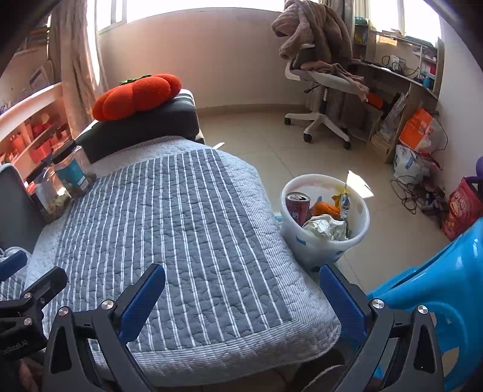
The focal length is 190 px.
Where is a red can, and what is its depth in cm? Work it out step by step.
Pixel: (297, 207)
Edges: (287, 209), (309, 208)
Size in pixels = sqrt((309 - 287)**2 + (209 - 208)**2) = 22 px
Physical size ~ 4.0 cm
Depth = focal length * physical size / size in pixels = 190 * 4.0 / 22 = 34.5 cm
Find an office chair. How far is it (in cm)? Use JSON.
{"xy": [323, 84], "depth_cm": 85.6}
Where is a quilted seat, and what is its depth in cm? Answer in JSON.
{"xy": [169, 235], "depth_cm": 32.8}
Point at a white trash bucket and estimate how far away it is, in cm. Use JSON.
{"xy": [353, 241], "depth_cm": 27.3}
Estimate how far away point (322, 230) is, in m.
0.272
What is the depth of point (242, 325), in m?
0.224
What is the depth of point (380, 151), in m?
1.095
